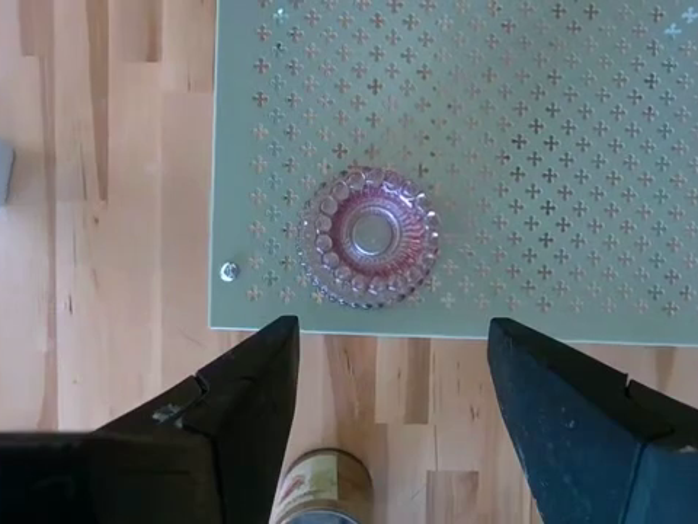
Question: What's the distance from my viewpoint to the spot at x=602, y=216?
Answer: 234 millimeters

Question: How far away from the viewer does the spot at x=688, y=203 sit?
Answer: 233 millimeters

Question: Let me know the depth of the spot at x=181, y=248.
Answer: 390 millimeters

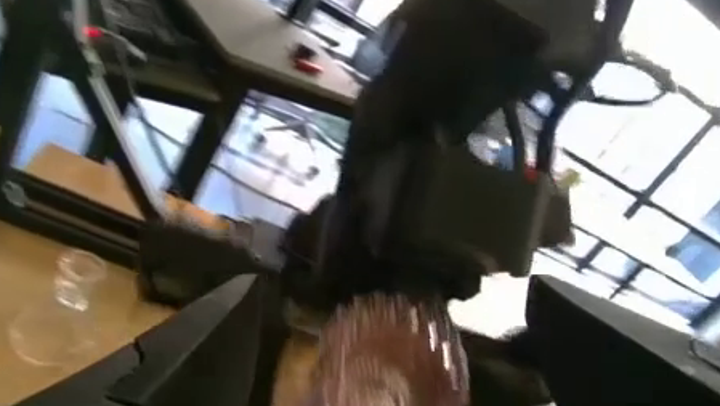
Question: What's the distance from my viewpoint to the spot at x=202, y=81?
Answer: 1053 millimeters

Question: How far away from the viewer does the spot at x=387, y=93 sit?
Answer: 212 millimeters

Question: Let me know the depth of the spot at x=664, y=233.
Answer: 4675 millimeters

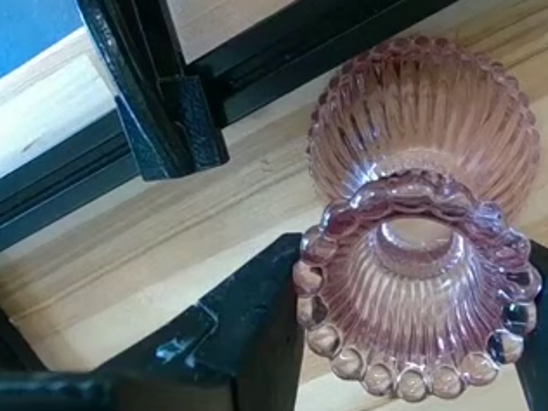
Question: What's the distance from my viewpoint to the spot at x=417, y=122?
Answer: 137 millimeters

Question: How far away from the viewer does the spot at x=512, y=330 sit?
Answer: 87 millimeters

Question: Let me know the depth of the spot at x=344, y=40.
Answer: 146 millimeters

